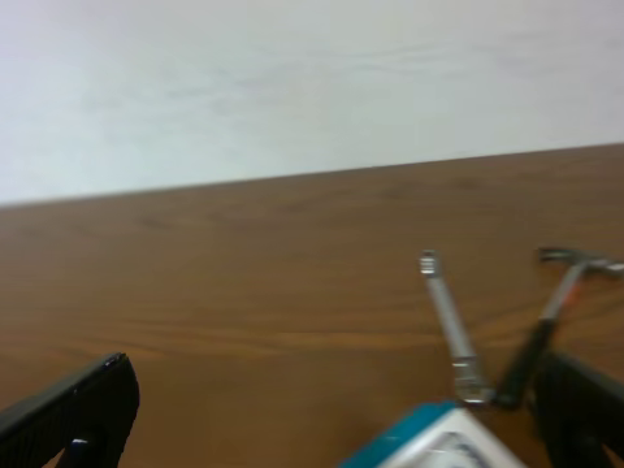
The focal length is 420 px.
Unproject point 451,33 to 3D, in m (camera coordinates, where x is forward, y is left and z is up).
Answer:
(0.505, -0.171, 0.245)

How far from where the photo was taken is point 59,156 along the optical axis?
65.6 cm

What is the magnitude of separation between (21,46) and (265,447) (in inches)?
23.92

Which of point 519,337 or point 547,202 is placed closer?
point 519,337

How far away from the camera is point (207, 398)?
0.311 meters

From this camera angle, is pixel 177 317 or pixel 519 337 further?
pixel 177 317

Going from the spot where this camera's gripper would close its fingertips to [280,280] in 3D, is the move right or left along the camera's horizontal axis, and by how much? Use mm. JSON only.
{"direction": "left", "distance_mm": 34}

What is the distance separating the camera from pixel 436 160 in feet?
1.951

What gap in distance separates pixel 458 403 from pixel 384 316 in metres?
0.097

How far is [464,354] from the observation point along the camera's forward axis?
0.984ft

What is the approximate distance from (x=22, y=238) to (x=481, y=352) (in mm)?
619

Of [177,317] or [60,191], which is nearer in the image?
[177,317]

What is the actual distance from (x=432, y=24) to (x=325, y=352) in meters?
0.410

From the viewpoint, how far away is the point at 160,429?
295 mm

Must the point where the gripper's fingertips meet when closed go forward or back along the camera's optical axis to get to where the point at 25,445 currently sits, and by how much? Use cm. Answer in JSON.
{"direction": "back", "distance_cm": 3.2}

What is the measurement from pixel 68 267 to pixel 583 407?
55.6cm

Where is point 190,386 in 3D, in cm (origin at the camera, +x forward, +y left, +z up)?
(32.4, 9.2, -11.6)

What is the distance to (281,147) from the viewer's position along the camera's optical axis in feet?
1.981

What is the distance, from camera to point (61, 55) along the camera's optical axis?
1.870ft

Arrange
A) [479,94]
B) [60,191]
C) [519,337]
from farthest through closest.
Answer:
1. [60,191]
2. [479,94]
3. [519,337]

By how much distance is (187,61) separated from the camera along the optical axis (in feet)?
1.814

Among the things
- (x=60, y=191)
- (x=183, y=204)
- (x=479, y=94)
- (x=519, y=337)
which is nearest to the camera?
(x=519, y=337)

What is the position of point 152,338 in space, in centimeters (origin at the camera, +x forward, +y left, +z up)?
(37.8, 14.1, -9.3)

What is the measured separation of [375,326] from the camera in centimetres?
34.3

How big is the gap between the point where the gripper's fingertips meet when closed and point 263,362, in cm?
24.9

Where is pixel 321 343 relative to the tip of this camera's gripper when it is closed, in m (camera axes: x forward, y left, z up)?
(0.244, -0.005, -0.054)

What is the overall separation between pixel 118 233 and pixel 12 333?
0.183 meters
